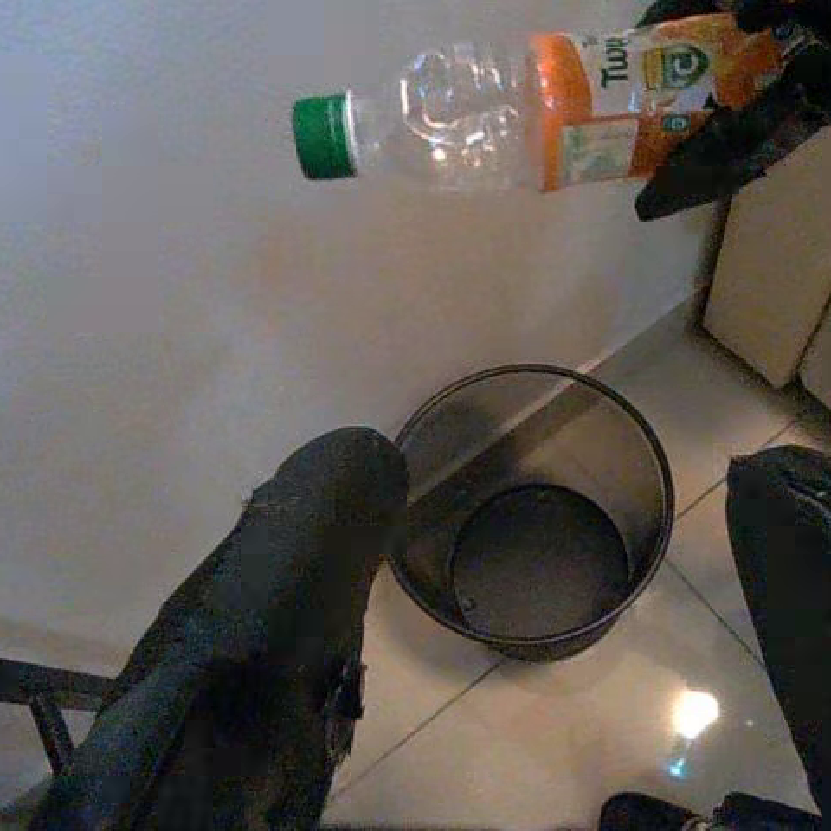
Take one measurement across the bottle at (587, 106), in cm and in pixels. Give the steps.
Actual size ≈ 16.5 cm
Opposite edges: (296, 140), (768, 86)
Size in the image = √((768 - 296)² + (140 - 86)²) = 475 px
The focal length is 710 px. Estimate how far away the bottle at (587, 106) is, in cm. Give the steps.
Distance = focal length × actual size / size in the image = 710 × 16.5 / 475 = 24.7 cm
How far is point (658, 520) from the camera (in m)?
0.715
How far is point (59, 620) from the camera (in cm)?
54.6
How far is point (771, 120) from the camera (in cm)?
23.3
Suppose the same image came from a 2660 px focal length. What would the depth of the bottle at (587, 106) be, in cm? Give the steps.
Distance = focal length × actual size / size in the image = 2660 × 16.5 / 475 = 92.4 cm
